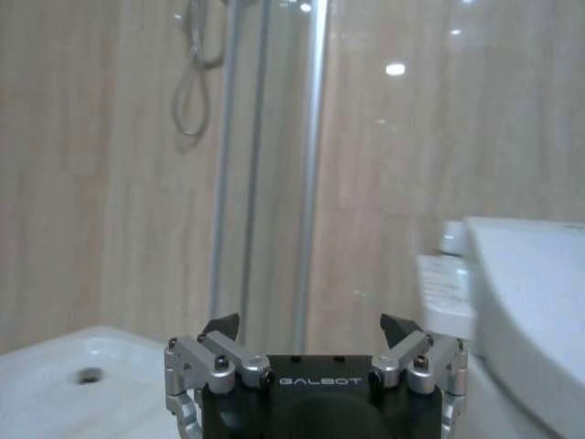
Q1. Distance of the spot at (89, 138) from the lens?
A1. That's 1146 mm.

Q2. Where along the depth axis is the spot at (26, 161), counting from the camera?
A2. 956 mm.

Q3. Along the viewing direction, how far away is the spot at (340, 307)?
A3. About 965 mm from the camera.

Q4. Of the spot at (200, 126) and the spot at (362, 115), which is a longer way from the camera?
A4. The more distant is the spot at (200, 126).

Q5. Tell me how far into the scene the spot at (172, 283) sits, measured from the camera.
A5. Looks like 1146 mm.

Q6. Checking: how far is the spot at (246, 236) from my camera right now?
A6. I'd say 637 mm.

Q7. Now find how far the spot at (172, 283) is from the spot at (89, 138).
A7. About 536 mm.

